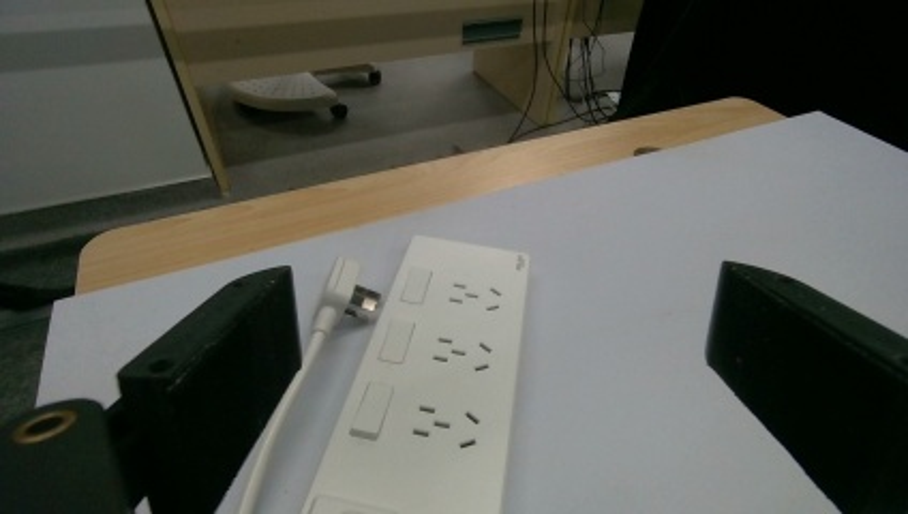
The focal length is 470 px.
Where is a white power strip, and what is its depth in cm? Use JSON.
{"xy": [414, 461], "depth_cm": 21.7}
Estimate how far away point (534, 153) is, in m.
0.510
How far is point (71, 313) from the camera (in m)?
0.297
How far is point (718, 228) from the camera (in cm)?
39.8
